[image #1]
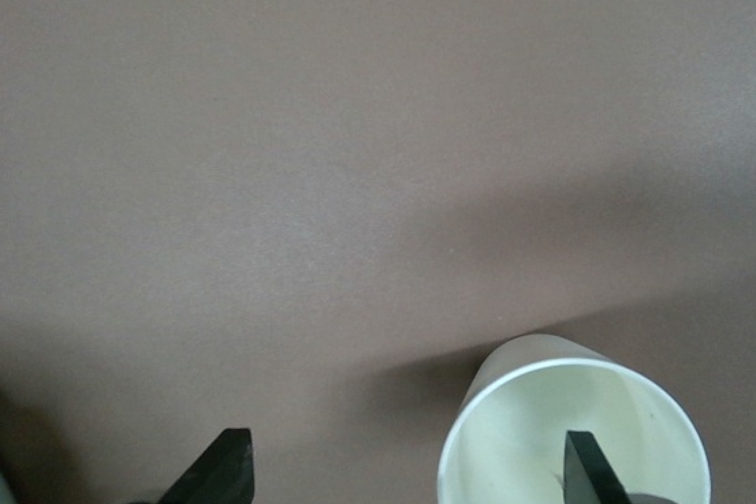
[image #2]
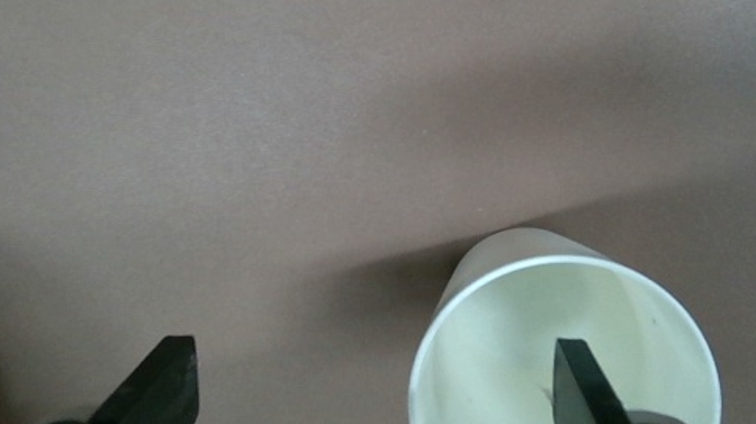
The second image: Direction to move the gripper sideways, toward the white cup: right.
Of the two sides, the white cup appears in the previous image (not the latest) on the right.
